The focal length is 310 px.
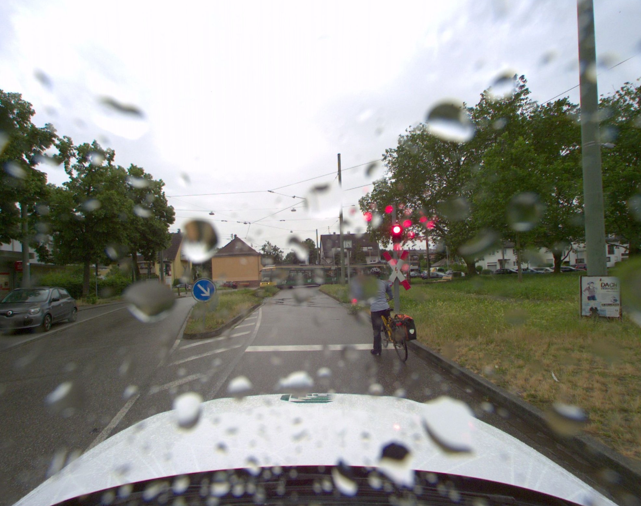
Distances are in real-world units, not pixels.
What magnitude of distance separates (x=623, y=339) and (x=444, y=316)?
292 centimetres

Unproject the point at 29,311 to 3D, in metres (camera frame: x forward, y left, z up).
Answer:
(9.82, 9.75, -1.92)

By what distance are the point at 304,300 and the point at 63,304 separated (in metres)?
12.0

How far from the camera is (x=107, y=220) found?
20.8 meters

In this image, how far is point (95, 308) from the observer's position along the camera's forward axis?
62.1ft

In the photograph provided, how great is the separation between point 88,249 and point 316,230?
5207 cm

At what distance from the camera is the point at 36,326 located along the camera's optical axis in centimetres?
993

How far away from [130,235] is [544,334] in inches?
1096

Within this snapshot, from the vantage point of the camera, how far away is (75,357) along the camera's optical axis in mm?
6398

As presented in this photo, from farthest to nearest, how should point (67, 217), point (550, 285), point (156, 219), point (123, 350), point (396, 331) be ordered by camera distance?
point (156, 219)
point (67, 217)
point (550, 285)
point (123, 350)
point (396, 331)

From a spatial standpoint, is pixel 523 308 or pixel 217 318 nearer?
pixel 523 308

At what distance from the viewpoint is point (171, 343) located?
26.1ft

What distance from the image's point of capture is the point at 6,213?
14.6 m

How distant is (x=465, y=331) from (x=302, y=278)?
1532 inches

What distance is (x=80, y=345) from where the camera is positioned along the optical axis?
25.5 feet

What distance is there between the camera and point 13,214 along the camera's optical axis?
14.9 m

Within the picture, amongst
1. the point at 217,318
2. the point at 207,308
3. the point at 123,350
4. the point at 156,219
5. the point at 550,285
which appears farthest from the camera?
the point at 156,219

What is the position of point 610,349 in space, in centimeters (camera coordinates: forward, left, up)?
(537, -473, -158)

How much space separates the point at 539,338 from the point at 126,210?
24.2m

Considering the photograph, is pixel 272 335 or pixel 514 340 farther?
pixel 272 335

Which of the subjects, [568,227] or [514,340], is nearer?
[514,340]

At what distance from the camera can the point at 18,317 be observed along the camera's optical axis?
31.5ft

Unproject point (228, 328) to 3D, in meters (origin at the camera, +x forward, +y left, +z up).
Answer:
(8.76, 2.67, -2.15)
